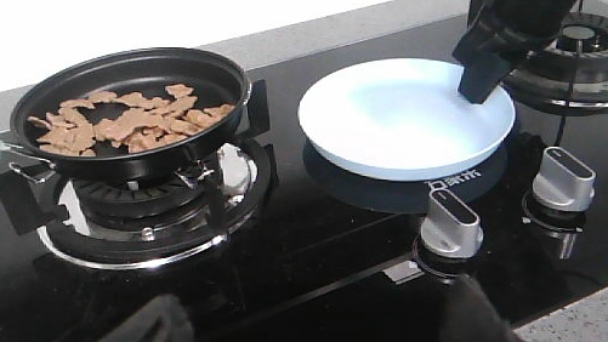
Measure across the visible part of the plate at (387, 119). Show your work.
Real size: about 18.0 cm
Edges: (299, 119), (513, 119)
Apparent size = 513 - 299 = 214 px
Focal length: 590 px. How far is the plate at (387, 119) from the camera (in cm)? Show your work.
Depth = focal length * real size / apparent size = 590 * 18.0 / 214 = 49.6 cm
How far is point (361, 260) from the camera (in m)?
0.410
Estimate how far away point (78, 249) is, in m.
0.417
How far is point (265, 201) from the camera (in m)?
0.466
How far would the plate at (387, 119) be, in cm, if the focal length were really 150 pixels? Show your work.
Depth = focal length * real size / apparent size = 150 * 18.0 / 214 = 12.6 cm
